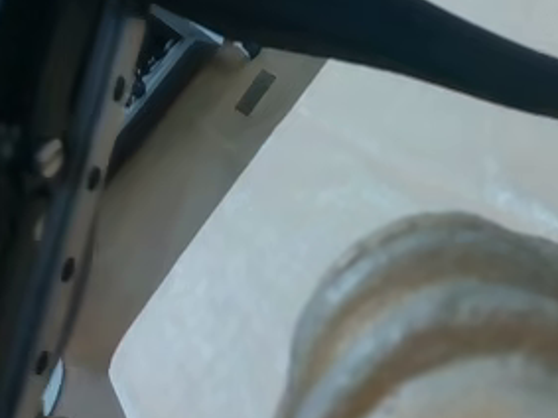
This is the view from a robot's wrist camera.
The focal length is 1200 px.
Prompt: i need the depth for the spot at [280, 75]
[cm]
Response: About 273.8cm.

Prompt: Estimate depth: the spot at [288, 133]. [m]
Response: About 0.759m from the camera.

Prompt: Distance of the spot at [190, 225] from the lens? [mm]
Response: It's about 2678mm away.

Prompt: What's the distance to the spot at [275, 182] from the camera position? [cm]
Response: It's roughly 73.8cm from the lens.

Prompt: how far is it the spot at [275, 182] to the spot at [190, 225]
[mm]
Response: The distance is about 1949mm.

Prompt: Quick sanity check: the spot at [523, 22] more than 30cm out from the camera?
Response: Yes.

